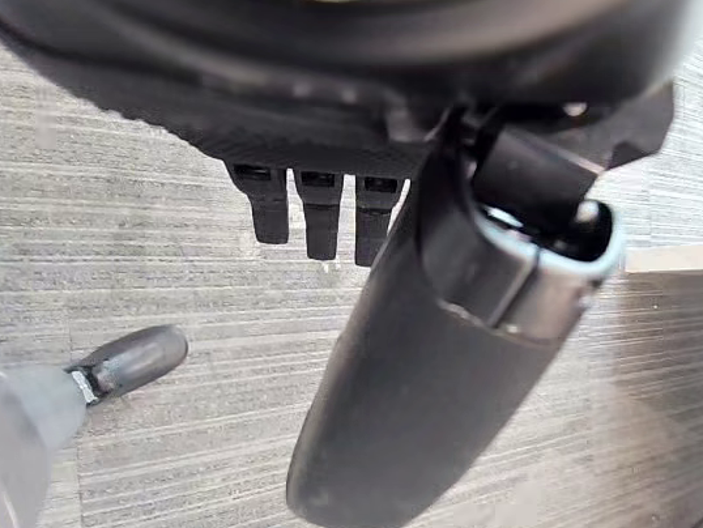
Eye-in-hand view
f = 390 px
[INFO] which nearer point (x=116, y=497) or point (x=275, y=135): point (x=275, y=135)
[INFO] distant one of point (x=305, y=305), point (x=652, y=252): point (x=652, y=252)
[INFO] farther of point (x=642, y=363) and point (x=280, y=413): point (x=642, y=363)
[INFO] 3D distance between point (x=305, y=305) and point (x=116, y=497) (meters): 0.376
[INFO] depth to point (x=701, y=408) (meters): 1.024
